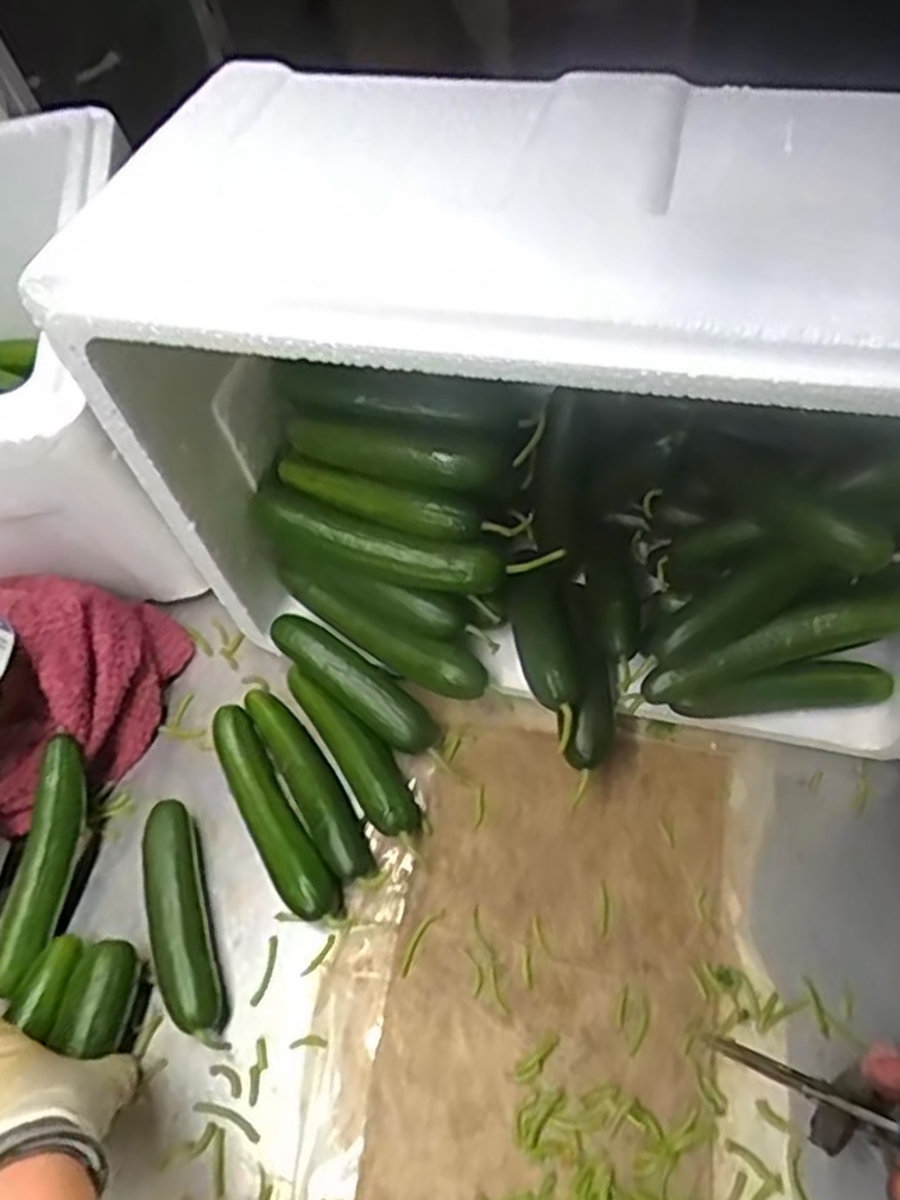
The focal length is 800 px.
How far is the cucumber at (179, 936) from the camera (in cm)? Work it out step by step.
Edge pixels: (164, 799), (207, 1043)
Physical size ~ 14.0 cm
Apparent size = sqrt((207 - 164)**2 + (1043 - 799)**2) = 248 px
Depth = focal length * physical size / apparent size = 800 * 14.0 / 248 = 45.2 cm
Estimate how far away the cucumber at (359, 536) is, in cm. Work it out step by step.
Edge pixels: (252, 510), (500, 582)
Physical size ~ 15.6 cm
Apparent size = sqrt((500 - 252)**2 + (582 - 510)**2) = 258 px
Depth = focal length * physical size / apparent size = 800 * 15.6 / 258 = 48.4 cm
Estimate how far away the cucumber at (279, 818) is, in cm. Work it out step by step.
Edge pixels: (214, 714), (327, 918)
Physical size ~ 14.1 cm
Apparent size = sqrt((327 - 214)**2 + (918 - 714)**2) = 233 px
Depth = focal length * physical size / apparent size = 800 * 14.1 / 233 = 48.4 cm
